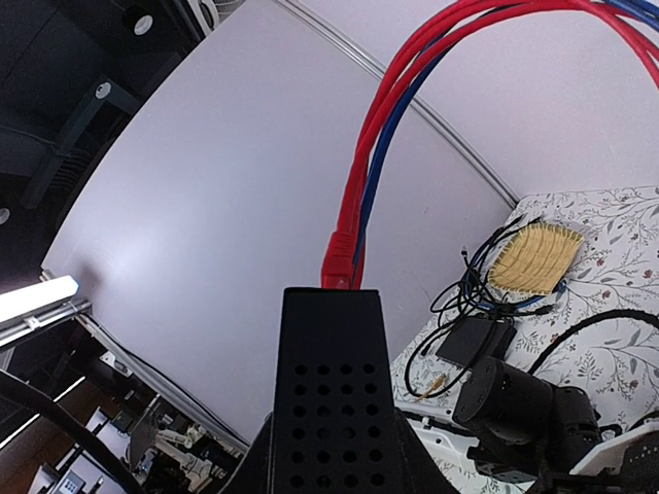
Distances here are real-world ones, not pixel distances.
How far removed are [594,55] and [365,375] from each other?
0.542 meters

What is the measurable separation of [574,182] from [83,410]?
5.184 m

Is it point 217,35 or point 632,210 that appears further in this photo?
point 217,35

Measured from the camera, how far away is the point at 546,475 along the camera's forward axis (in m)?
0.168

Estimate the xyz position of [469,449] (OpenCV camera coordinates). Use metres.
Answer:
(0.134, 0.198, 0.283)

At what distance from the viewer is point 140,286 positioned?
825 mm

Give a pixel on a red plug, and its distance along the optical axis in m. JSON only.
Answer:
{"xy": [339, 269], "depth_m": 0.107}

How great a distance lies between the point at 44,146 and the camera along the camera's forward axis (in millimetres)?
2006

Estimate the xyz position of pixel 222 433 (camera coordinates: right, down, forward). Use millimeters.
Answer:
(-305, 530, 858)

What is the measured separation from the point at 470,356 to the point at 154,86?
332.4 centimetres

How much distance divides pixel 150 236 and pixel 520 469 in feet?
2.902

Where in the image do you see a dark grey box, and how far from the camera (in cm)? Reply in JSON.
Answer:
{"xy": [474, 339], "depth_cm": 59.7}

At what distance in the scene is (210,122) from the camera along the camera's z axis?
0.810m

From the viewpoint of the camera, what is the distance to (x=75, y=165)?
2.626m

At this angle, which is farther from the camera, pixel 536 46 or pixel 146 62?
pixel 146 62

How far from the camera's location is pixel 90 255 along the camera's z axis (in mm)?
804

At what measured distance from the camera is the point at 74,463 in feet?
7.924

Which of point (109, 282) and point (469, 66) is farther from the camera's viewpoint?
point (109, 282)

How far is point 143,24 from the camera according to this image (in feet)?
5.441
